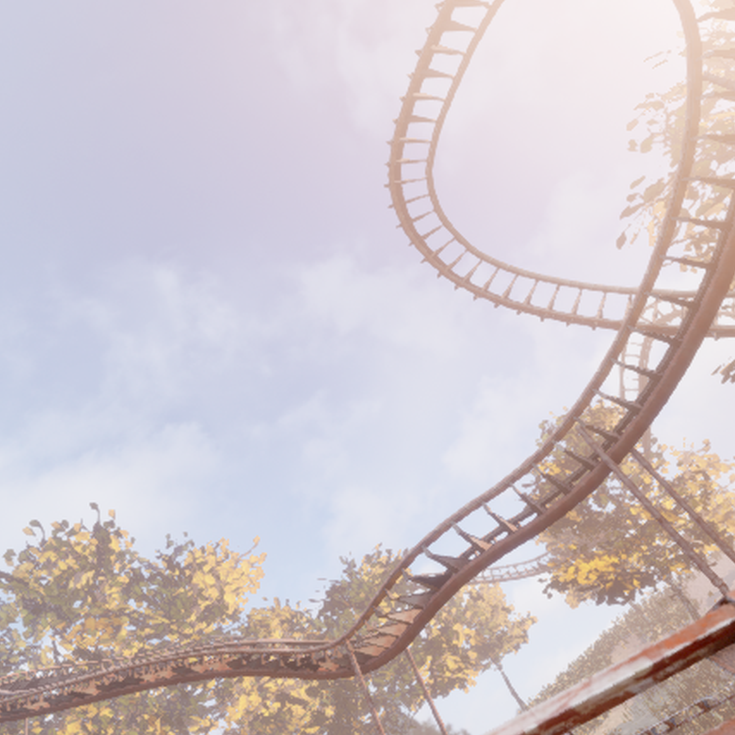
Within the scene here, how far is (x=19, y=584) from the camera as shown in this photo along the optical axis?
5203cm

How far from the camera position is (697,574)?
60000mm

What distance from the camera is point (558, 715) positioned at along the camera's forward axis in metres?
0.77

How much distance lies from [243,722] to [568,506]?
4888cm

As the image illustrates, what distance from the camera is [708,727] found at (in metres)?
28.7

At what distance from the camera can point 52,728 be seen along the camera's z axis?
1714 inches

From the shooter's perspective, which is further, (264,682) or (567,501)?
(264,682)

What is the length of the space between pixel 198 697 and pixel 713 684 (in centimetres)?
3810

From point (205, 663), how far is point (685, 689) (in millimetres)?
29638

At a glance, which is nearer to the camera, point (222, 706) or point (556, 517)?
point (556, 517)

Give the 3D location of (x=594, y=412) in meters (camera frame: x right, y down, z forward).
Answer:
(12.93, 2.54, 33.63)

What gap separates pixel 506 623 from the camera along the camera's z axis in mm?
57478

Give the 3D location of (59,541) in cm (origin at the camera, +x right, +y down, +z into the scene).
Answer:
(-3565, 1996, 6064)

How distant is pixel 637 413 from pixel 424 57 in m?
13.8

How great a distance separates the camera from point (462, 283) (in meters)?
22.3

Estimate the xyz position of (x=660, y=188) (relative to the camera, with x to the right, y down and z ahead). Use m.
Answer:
(11.39, -7.12, 22.86)

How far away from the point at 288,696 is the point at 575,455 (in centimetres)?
4770

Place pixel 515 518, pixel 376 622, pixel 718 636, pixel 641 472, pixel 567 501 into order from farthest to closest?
1. pixel 376 622
2. pixel 641 472
3. pixel 515 518
4. pixel 567 501
5. pixel 718 636

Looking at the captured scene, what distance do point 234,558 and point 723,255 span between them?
61.1 meters

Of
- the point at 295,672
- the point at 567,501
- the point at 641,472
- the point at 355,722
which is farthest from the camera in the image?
the point at 355,722

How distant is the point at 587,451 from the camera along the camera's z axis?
109 ft

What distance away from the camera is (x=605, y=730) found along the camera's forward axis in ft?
126

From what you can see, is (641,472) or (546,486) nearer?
(546,486)
